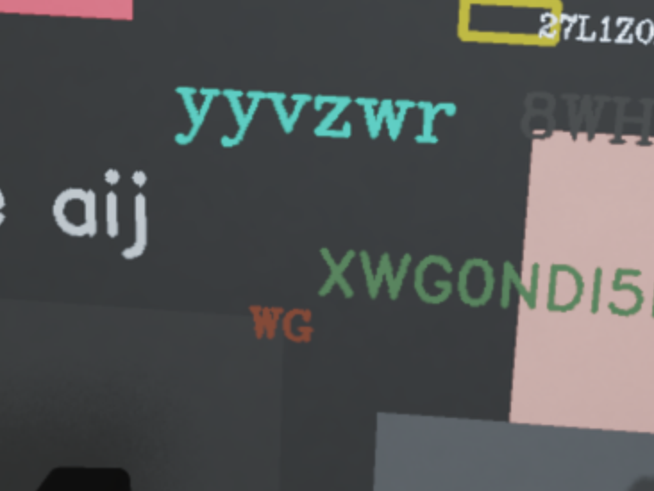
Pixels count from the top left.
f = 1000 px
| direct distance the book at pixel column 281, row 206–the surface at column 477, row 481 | 4.3 cm. |
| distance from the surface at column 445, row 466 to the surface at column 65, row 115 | 6.3 cm. |
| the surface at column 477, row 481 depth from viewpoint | 12.5 cm. |
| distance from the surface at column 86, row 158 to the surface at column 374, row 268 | 3.7 cm. |
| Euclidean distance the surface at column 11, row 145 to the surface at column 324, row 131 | 3.8 cm. |
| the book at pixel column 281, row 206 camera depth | 12.0 cm. |
